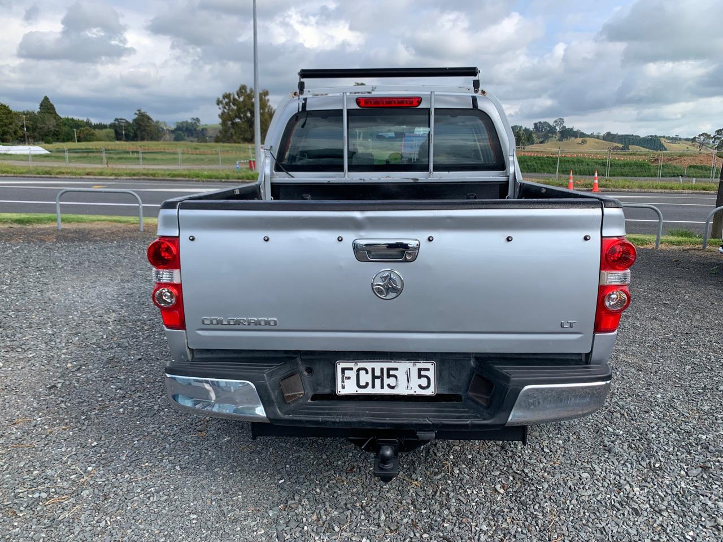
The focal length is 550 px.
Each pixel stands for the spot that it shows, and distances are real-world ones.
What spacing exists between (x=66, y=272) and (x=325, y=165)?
475 centimetres

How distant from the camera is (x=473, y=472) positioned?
10.0 feet

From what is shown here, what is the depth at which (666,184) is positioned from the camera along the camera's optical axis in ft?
74.9

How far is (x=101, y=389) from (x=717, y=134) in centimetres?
2815

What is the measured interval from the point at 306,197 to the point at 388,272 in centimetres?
202

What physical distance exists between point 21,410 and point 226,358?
2062mm

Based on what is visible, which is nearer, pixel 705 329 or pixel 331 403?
pixel 331 403

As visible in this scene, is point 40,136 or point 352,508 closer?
point 352,508

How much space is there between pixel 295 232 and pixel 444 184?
2.10 metres

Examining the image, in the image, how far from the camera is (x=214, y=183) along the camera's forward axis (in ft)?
71.2

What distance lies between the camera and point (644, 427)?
3.48m

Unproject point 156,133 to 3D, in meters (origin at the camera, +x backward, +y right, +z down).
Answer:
(-78.31, -29.47, -19.74)

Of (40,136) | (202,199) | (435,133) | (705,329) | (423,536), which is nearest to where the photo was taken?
(423,536)

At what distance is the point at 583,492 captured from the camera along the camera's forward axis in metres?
2.84

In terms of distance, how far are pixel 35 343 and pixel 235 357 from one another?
3241 mm

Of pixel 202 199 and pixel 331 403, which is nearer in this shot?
pixel 331 403

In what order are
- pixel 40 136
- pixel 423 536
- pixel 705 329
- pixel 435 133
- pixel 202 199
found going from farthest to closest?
1. pixel 40 136
2. pixel 705 329
3. pixel 435 133
4. pixel 202 199
5. pixel 423 536

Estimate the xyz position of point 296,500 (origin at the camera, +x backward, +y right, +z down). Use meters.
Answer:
(-2.79, -0.33, 1.18)

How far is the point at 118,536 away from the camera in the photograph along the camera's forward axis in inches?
98.8

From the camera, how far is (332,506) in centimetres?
275

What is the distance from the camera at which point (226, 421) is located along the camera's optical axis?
142 inches

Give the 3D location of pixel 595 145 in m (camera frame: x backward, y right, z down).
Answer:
(-28.48, 12.19, -6.53)

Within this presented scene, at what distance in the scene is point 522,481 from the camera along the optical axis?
9.70 feet
